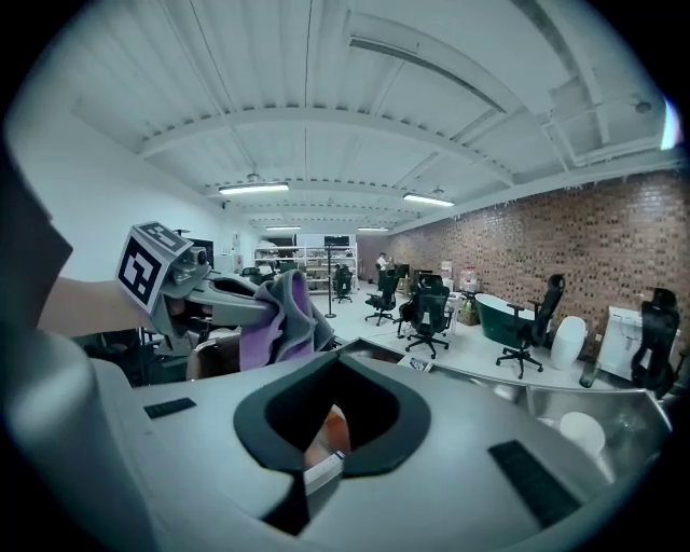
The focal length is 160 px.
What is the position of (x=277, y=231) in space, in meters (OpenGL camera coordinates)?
(-1.923, 1.307, -4.701)

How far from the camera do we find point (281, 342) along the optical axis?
0.568 feet

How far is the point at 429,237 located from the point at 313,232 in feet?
11.22

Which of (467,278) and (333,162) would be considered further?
(467,278)

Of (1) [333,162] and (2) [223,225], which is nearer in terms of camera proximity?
(1) [333,162]

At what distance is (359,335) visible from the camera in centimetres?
271.0

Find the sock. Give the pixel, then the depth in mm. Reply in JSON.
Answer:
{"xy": [275, 329], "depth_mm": 171}

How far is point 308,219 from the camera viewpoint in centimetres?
467.7

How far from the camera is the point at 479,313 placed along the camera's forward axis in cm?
235.4

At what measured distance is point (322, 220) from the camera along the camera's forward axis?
4.75 metres

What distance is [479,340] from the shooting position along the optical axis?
2106mm

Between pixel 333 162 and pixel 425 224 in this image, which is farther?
pixel 425 224

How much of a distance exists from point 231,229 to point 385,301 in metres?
4.14

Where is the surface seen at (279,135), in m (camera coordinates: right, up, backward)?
(-0.755, 1.722, -1.590)

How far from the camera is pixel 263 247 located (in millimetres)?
4520

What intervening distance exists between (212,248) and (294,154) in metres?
2.02

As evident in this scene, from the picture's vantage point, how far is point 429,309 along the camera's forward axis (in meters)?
1.96

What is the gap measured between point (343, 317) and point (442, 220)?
354.0 centimetres
